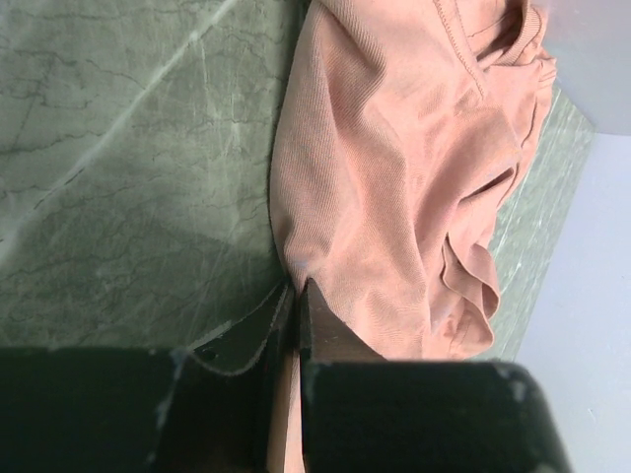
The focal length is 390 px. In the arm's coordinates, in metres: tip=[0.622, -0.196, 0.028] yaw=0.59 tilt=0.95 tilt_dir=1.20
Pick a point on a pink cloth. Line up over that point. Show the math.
Pink cloth: pixel (417, 103)
Going straight down, the gripper lands at: (288, 280)
Offset right in the image: about 0.049 m
Offset up in the image: about 0.066 m
Image right, in the arm's axes = (cos(yaw), sin(yaw)) = (cos(0.59), sin(0.59)) = (0.831, 0.556)
Image up, in the arm's axes = (-sin(yaw), cos(yaw)) = (-0.556, 0.831)
Move = offset right * image right + offset up * image up = 0.049 * (0.831, 0.556) + 0.066 * (-0.556, 0.831) = (0.004, 0.082) m
New position = tip + move = (0.622, -0.196) + (0.004, 0.082) = (0.626, -0.114) m
Distance to move = sqrt(0.004^2 + 0.082^2) = 0.082 m
Already lined up (within 0.02 m)? 0.082 >= 0.02, so no
